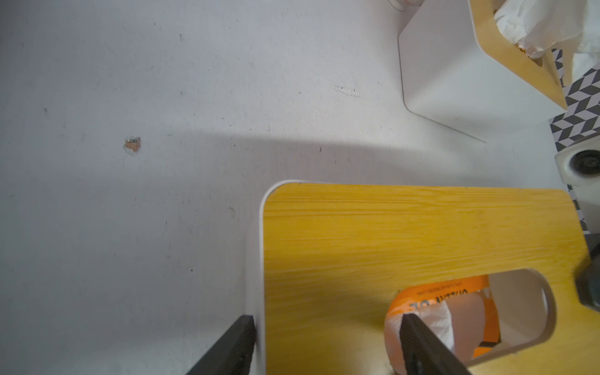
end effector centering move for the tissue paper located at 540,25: 24 cm right and 15 cm up.
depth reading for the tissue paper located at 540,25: 23 cm.
